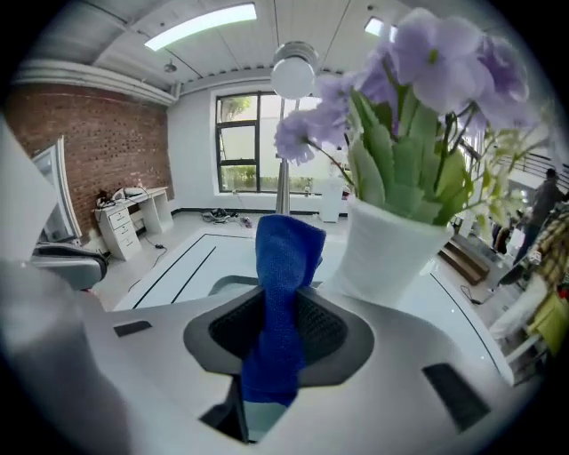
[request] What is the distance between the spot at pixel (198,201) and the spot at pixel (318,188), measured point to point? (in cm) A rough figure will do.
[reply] roughly 283 centimeters
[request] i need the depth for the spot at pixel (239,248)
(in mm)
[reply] Roughly 381 millimeters from the viewpoint.
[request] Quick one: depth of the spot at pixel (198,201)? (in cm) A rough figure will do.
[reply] Estimated at 286 centimeters.
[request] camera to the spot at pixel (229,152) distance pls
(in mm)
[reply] Roughly 2695 millimeters.
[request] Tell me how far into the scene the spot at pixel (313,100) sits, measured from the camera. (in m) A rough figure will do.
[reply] Roughly 2.18 meters from the viewpoint.
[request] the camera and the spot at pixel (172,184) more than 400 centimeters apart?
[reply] Nope.
